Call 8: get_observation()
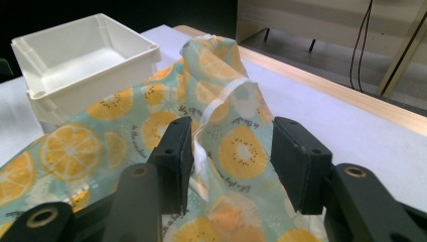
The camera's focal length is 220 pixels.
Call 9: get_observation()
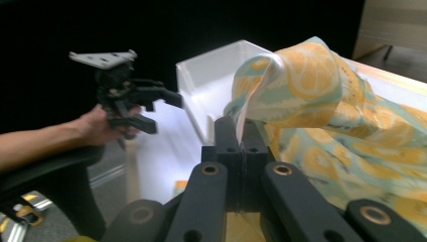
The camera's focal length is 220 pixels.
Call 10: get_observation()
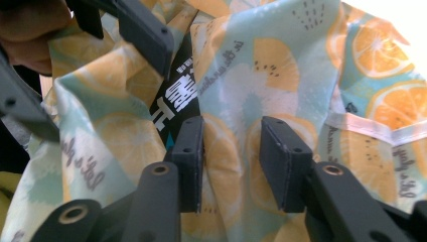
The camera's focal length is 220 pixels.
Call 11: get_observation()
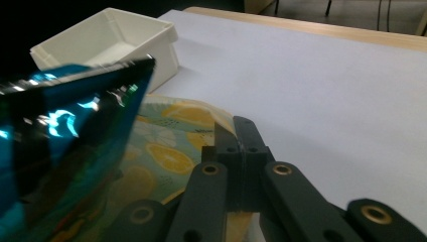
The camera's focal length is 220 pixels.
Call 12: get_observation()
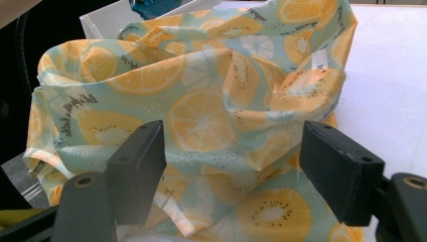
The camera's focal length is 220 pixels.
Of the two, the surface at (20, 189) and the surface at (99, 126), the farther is the surface at (20, 189).
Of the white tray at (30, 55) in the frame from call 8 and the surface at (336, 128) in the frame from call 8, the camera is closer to the surface at (336, 128) in the frame from call 8.
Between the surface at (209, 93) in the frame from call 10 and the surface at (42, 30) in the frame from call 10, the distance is 12.6 centimetres.
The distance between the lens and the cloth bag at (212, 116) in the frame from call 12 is 14.2 centimetres.
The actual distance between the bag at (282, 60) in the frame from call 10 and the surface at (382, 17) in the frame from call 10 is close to 21.4 centimetres.
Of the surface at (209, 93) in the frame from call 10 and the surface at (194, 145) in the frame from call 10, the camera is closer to the surface at (194, 145) in the frame from call 10.
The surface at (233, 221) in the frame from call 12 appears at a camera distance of 15.4 centimetres.
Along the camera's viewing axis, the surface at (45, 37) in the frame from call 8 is 47.4 centimetres out.
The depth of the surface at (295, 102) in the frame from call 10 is 12.0 centimetres.
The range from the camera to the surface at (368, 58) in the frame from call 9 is 170.0 centimetres.
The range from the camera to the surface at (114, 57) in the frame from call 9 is 35.3 centimetres.
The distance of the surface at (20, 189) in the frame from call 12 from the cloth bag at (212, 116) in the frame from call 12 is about 160.0 centimetres.
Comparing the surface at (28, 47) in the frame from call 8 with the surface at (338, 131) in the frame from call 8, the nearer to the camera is the surface at (338, 131) in the frame from call 8.
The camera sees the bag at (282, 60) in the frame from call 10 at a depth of 12.6 centimetres.
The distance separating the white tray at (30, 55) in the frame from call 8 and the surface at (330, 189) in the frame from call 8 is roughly 60.1 centimetres.
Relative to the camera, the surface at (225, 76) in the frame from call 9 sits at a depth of 59.6 centimetres.
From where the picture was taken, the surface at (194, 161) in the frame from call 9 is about 38.2 centimetres away.
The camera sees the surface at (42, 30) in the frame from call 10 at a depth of 14.7 centimetres.
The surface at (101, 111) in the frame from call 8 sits 19.5 centimetres from the camera.
